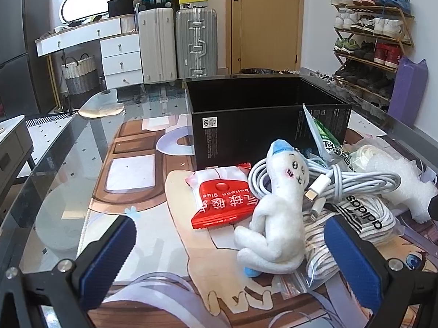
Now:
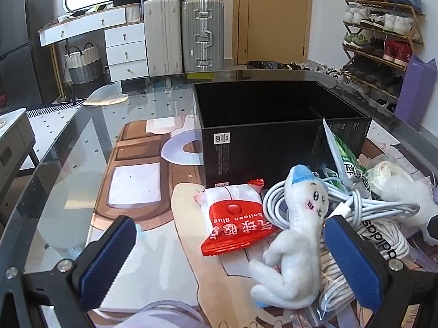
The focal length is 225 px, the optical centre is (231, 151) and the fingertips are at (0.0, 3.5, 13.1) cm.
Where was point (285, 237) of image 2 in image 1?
[267, 200]
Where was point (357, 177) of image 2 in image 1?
[336, 154]
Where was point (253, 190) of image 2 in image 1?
[240, 172]
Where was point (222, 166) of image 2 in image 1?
[211, 150]
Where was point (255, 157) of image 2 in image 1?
[242, 142]
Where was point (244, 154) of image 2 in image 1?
[231, 139]
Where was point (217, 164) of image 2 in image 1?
[207, 148]
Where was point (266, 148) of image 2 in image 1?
[251, 132]
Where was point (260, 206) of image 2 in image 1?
[246, 183]
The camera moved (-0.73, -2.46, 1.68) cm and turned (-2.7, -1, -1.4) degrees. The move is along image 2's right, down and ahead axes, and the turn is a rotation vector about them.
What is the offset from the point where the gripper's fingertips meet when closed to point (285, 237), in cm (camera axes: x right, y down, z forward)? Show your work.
Match in image 1: (267, 200)
Lens distortion: too large to triangulate
Depth ≈ 11.8 cm
Right of the camera ≈ 3.1 cm
Down from the camera ≈ 4.9 cm
Offset = (right, down, depth) − fingertips = (3.1, 4.9, 11.8) − (0.0, 3.5, 13.1) = (3.1, 1.4, -1.3) cm
Between the fingers? maybe
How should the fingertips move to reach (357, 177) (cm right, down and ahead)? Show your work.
Match in image 1: (336, 154)
Lens distortion: too large to triangulate
Depth ≈ 15.7 cm
Right of the camera ≈ 9.9 cm
Down from the camera ≈ 2.1 cm
Offset = (right, down, depth) − fingertips = (9.9, 2.1, 15.7) − (0.0, 3.5, 13.1) = (9.9, -1.4, 2.6) cm
Between the fingers? no
